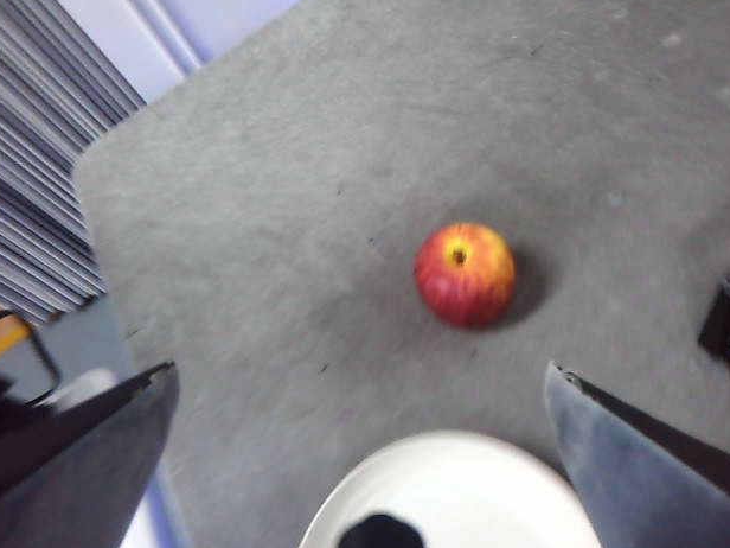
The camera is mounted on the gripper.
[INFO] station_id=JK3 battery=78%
Depth to the apple at (462,274), please. Answer in inches. Round it. Leave out the unit.
Answer: 14
Please report the distance between the lens and the point at (83,30). Answer in inches. Round it. Leave out the unit.
Answer: 47
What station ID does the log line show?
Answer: The station ID is JK3.
The point at (27,482) is how far from the camera (inches)? Round it. Leave out the unit.
Answer: 3
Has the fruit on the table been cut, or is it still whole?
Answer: The fruit looks whole.
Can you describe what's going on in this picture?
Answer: A red and yellow apple sits on a grey surface, with a pale round plate near the bottom of the view. Two gripper fingers reach in from the lower left and lower right, and a dark shape overlaps the plate. Striped, ridged material and a pale lavender area are visible beyond the surface at the upper left.
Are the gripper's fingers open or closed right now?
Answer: The gripper is open, with its fingers spread well apart.
How far back from the lens is the point at (476,208) (inches)? Round it. Leave out the unit.
Answer: 18
